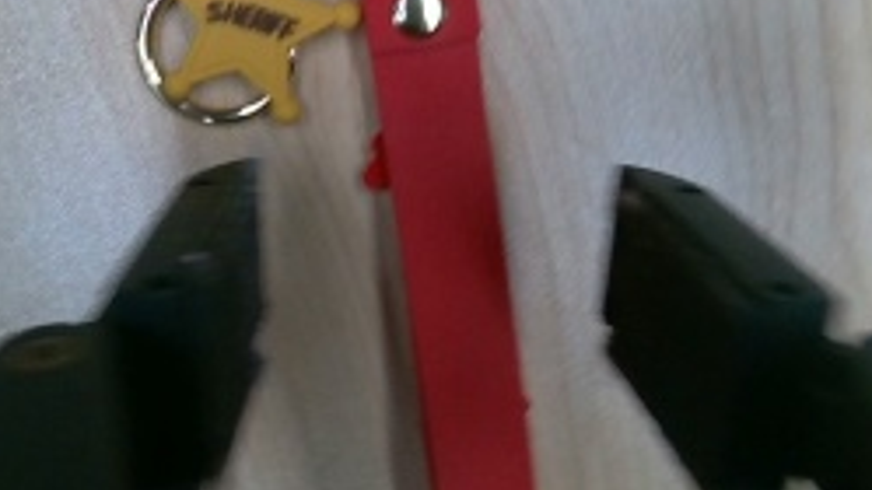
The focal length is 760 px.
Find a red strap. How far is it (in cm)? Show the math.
Position in the image: (432, 152)
Edge pixels: (402, 250), (503, 238)
Size in the image = √((503 - 402)² + (250 - 238)²) = 102 px
Physical size ≈ 1.6 cm
Distance from the camera = focal length × physical size / size in the image = 760 × 1.6 / 102 = 11.9 cm
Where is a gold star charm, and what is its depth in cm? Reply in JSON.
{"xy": [257, 19], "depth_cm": 11.1}
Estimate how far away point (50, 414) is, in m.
0.061
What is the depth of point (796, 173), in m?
0.130
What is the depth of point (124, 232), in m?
0.123
